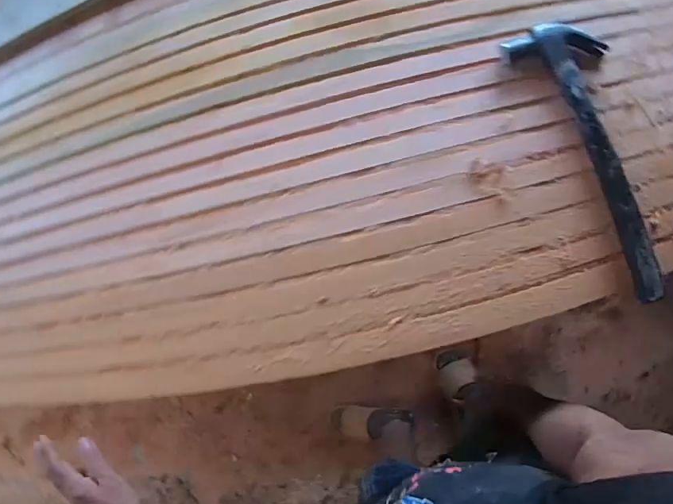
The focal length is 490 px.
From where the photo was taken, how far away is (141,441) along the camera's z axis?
138.1cm

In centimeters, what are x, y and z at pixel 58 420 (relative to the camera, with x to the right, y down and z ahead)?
(-93.9, 61.8, 142.7)

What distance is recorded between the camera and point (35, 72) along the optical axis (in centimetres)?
58.4

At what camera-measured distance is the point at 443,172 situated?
506mm

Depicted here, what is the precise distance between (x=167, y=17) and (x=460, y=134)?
0.411 meters

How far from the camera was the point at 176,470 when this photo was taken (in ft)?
4.284

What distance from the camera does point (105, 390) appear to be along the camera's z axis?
20.01 inches

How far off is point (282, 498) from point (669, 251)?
3.812 ft

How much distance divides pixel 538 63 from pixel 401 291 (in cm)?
30.2

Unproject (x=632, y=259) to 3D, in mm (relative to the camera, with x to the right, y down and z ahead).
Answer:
(315, 16, 450)

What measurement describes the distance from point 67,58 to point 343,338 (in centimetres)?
53.7

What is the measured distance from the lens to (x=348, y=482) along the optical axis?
4.112 ft

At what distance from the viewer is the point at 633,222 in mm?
453

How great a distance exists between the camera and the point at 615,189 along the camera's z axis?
0.463m

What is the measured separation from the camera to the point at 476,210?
49.9 cm

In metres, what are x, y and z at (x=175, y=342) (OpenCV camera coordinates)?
(-0.177, 0.103, 0.516)
